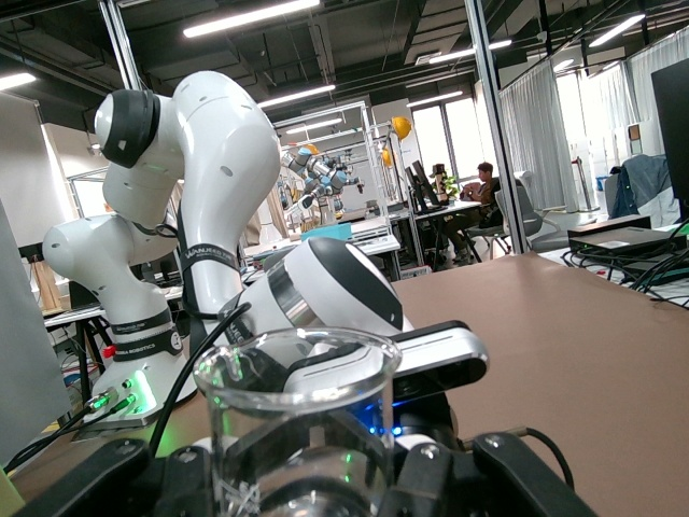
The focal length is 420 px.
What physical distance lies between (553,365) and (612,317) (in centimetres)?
21.2

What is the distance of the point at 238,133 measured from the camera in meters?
0.501

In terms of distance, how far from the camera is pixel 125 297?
0.754 m

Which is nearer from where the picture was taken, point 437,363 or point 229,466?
point 229,466

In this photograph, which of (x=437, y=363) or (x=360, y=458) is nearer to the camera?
(x=360, y=458)

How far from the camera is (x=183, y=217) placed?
0.494 meters

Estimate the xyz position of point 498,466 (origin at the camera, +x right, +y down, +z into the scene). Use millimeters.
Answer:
(35, 47, 94)

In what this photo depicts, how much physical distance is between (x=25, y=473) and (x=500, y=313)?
37.19 inches

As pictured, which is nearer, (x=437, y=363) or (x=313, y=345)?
(x=313, y=345)

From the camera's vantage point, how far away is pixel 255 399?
95mm

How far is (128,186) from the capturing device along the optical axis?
2.150ft

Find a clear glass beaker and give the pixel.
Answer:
[297, 415]

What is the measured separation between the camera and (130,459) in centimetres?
9.5

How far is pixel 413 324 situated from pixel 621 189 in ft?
6.888

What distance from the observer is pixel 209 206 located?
48.8cm

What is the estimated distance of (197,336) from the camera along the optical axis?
44.1cm

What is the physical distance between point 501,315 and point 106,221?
80.1cm

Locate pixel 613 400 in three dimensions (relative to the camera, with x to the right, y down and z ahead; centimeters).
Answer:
(33.9, 17.8, 52.5)
